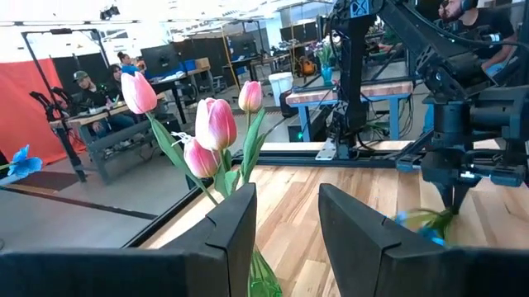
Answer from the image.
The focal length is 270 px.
gripper lateral delta to the green vase seen at (263, 284): left: 1.5 cm
up-down alignment to the green vase seen at (263, 284), tool frame: down: 24.6 cm
forward gripper travel left to the green vase seen at (263, 284): 19.0 cm
